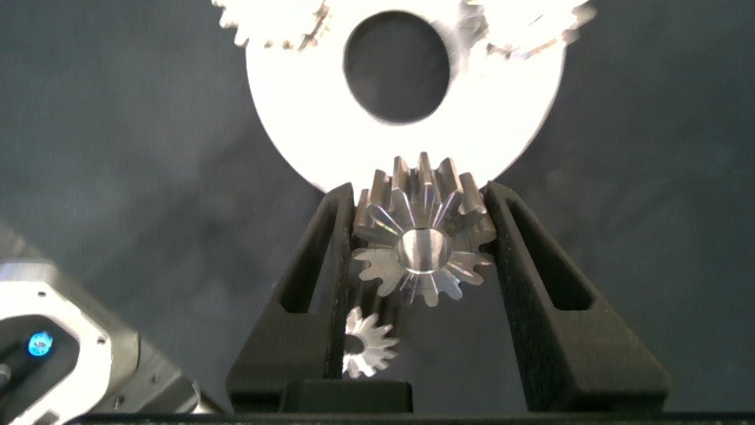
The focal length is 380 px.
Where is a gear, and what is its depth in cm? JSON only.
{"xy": [422, 222], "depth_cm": 10.3}
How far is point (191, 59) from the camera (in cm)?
18.6
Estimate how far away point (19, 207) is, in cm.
23.3
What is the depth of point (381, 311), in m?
0.234
